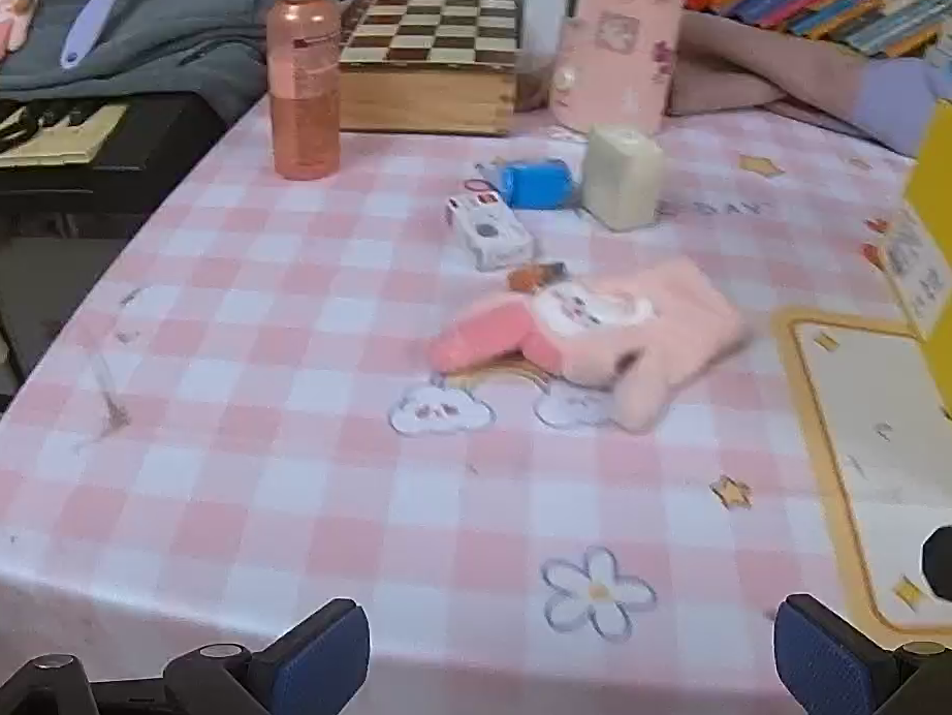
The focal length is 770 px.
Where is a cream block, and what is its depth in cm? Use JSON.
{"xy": [622, 178], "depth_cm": 42.2}
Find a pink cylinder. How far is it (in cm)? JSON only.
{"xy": [625, 19], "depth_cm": 47.5}
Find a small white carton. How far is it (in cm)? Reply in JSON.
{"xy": [490, 225], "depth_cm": 40.5}
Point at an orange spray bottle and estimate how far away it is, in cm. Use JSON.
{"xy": [300, 60], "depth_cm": 39.0}
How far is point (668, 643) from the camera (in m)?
0.264
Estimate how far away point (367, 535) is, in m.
0.276
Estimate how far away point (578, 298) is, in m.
0.360
